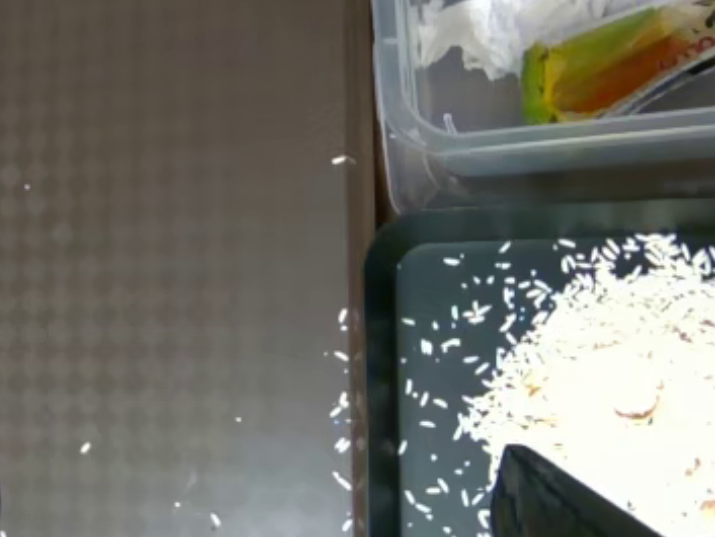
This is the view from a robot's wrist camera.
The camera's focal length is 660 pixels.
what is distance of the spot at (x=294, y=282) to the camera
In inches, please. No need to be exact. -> That's 12 in.
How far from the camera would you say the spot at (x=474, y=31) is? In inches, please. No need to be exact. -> The spot at (x=474, y=31) sits about 11 in away.
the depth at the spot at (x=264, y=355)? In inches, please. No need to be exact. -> The camera is 12 in from the spot at (x=264, y=355).
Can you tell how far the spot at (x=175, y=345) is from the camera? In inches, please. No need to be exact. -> 13 in, roughly.
